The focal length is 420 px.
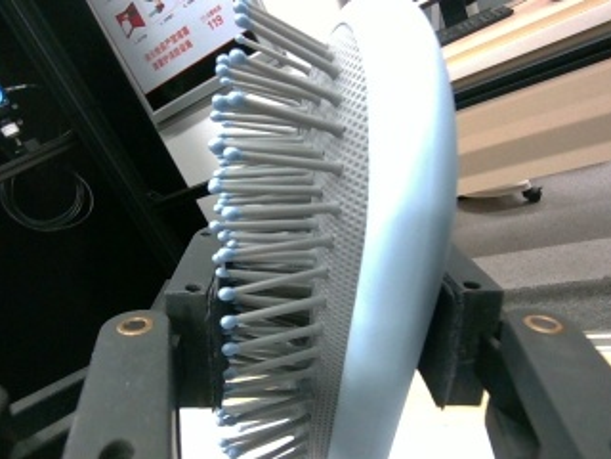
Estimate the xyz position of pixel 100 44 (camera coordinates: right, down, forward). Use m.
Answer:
(-0.670, -0.602, 1.306)

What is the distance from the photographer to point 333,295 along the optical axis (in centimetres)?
8.3

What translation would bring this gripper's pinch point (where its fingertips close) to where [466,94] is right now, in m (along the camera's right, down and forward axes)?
(0.328, -0.283, 0.759)

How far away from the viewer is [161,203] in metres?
1.407

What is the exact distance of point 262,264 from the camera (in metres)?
0.090

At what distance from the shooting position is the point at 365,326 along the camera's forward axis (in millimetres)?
76

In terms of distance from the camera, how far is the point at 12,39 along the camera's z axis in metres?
1.169

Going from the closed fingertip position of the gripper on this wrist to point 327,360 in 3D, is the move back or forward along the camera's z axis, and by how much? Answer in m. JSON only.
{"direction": "back", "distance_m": 0.028}

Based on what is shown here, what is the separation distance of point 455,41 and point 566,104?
369mm

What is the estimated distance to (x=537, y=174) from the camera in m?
1.233

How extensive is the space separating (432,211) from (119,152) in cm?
146.0

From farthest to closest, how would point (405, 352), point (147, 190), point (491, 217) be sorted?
point (491, 217), point (147, 190), point (405, 352)

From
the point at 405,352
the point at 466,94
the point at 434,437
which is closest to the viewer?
the point at 405,352

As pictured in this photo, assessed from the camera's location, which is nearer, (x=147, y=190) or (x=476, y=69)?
(x=476, y=69)

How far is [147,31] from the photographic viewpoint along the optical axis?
4.413 feet

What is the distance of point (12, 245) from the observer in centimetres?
118.7

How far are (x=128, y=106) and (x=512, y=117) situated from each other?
3.868 feet

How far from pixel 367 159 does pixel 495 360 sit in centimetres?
4.5

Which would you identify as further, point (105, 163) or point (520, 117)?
point (105, 163)

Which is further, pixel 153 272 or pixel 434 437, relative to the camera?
pixel 153 272

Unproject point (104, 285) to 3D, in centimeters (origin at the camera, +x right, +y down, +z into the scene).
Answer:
(-69.4, 19.4, 138.4)

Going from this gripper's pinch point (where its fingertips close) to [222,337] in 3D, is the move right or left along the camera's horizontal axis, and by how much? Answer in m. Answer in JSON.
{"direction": "left", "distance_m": 0.019}

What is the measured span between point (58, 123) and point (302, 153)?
146.2 cm

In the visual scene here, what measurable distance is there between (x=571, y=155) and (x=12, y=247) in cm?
162.5

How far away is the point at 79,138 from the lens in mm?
1310

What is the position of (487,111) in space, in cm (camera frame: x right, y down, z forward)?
(50.1, -32.5, 117.5)

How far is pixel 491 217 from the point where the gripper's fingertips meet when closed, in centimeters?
180.2
